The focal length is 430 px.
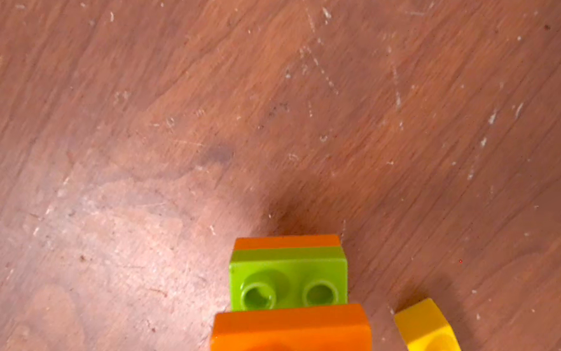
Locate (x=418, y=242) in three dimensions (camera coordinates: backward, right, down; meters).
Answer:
(-0.151, 0.049, 0.022)

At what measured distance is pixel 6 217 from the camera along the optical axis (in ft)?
0.498

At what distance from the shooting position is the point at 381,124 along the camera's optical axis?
0.473 feet

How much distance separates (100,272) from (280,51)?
0.095m

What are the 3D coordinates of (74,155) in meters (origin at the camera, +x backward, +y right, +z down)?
(-0.148, -0.069, -0.006)

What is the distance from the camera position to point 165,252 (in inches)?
6.02

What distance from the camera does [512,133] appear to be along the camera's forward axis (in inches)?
5.68

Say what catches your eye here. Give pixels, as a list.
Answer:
- lime green brick (289, 280)

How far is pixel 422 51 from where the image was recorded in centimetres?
14.0

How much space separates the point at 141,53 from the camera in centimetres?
14.2

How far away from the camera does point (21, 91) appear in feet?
0.474

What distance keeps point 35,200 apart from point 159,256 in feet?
0.148

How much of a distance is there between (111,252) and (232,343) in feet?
0.282

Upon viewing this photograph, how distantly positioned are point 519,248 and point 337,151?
7.5 centimetres

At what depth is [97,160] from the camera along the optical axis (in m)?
0.148
